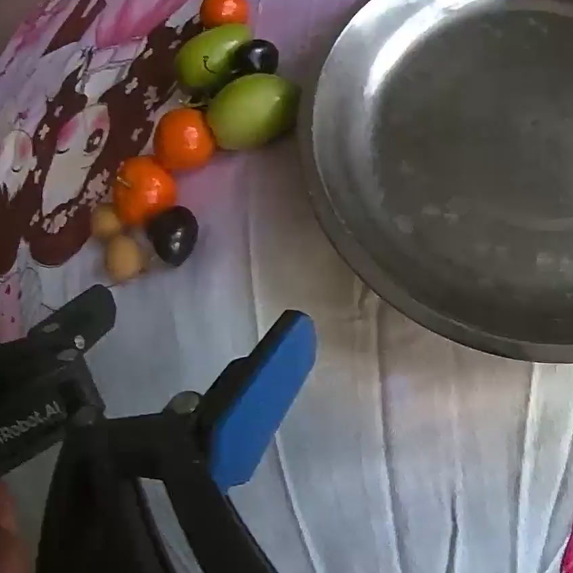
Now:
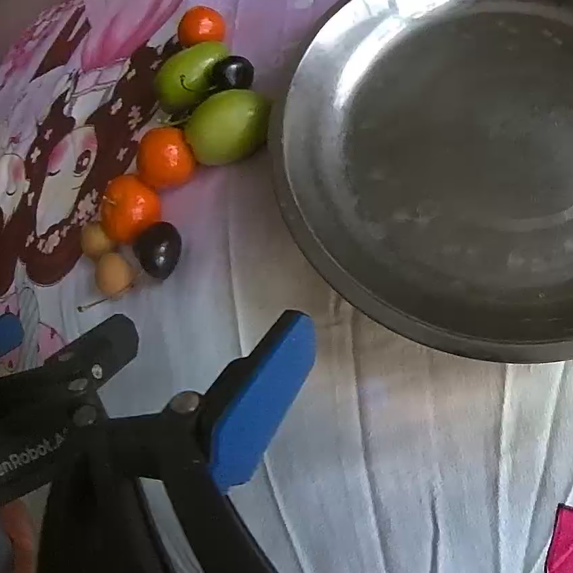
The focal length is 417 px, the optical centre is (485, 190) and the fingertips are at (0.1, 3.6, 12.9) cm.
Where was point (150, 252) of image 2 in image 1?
[164, 237]
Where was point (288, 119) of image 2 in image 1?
[318, 106]
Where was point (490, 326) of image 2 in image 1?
[518, 325]
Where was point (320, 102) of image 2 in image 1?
[350, 91]
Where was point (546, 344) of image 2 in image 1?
[572, 344]
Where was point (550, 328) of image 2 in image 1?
out of view
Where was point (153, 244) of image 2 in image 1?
[168, 228]
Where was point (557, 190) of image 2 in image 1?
out of view
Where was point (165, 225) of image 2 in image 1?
[182, 209]
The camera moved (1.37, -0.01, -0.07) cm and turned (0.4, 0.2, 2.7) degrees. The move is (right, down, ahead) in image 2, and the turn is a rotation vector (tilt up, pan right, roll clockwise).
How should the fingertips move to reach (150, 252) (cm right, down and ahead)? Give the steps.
In image 1: (164, 237)
Lens distortion: too large to triangulate
Depth: about 15.8 cm
Right of the camera: about -16.9 cm
Down from the camera: about 3.2 cm
Offset = (right, down, depth) - fingertips = (-16.9, 3.2, 15.8) - (0.1, 3.6, 12.9) = (-17.0, -0.4, 2.9) cm
Is that point where the fingertips would close? no
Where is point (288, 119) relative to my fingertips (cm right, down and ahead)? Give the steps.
In image 1: (318, 106)
Lens distortion: too large to triangulate
Depth: about 18.0 cm
Right of the camera: about -9.3 cm
Down from the camera: about -3.4 cm
Offset = (right, down, depth) - fingertips = (-9.3, -3.4, 18.0) - (0.1, 3.6, 12.9) = (-9.4, -7.0, 5.1) cm
Is that point where the fingertips would close? no
